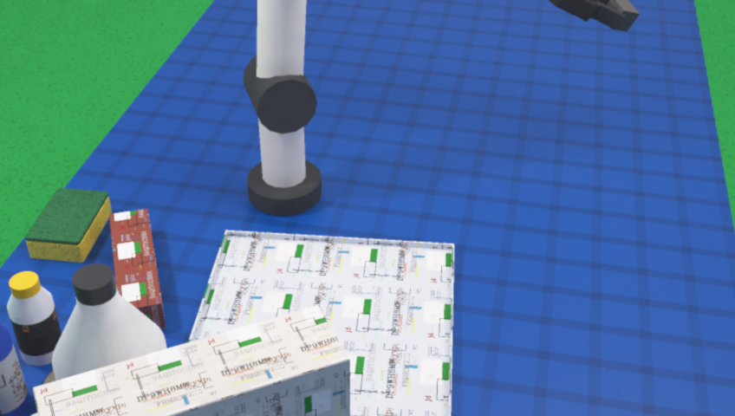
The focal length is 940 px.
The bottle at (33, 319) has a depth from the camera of 1009 mm.
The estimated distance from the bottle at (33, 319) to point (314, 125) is 583 mm.
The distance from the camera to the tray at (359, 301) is 1133 mm.
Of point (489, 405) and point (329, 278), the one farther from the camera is point (329, 278).
